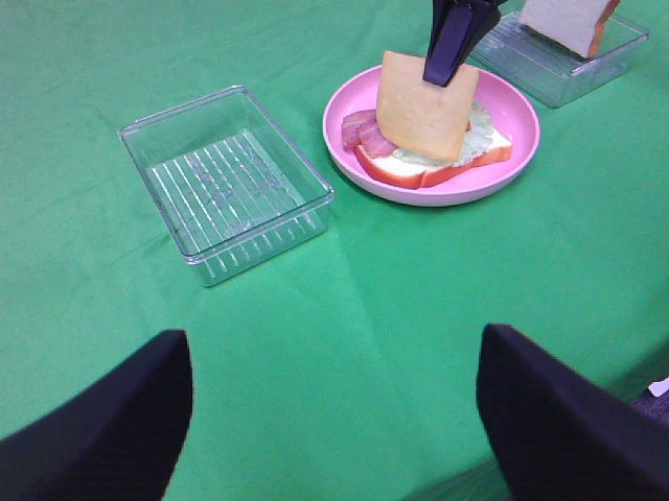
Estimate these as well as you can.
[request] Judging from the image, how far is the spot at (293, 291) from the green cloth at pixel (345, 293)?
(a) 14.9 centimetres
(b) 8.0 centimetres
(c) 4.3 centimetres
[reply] c
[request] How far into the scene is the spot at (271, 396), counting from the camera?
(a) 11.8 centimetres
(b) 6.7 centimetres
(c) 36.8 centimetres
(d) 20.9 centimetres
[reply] c
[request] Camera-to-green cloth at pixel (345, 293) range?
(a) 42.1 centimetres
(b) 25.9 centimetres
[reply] a
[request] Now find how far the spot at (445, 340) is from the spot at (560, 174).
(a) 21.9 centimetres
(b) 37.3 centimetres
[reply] a
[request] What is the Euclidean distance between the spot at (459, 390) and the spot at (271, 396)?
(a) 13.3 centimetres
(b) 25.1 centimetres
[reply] a
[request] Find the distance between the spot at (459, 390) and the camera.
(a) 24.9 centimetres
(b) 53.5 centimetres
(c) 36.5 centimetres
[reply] c
